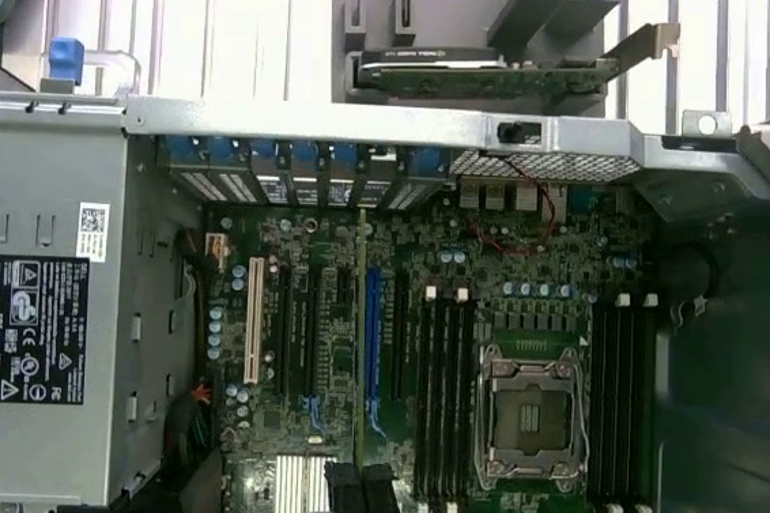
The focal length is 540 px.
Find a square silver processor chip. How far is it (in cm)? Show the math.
Pixel: (529, 425)
Opposite edges: (529, 477), (531, 360)
Apparent size = √((531 − 529)² + (477 − 360)²) = 117 px
Real size ≈ 8.2 cm
Depth = focal length × real size / apparent size = 540 × 8.2 / 117 = 37.8 cm
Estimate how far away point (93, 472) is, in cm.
23.1
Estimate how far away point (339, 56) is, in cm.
40.0
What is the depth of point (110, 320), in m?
0.234
